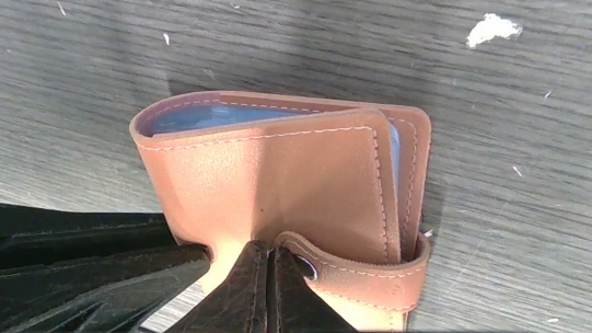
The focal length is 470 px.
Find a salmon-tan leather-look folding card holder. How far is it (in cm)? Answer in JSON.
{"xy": [293, 172], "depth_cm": 12.4}
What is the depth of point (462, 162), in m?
0.124
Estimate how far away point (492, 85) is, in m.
0.108
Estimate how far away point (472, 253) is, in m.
0.143
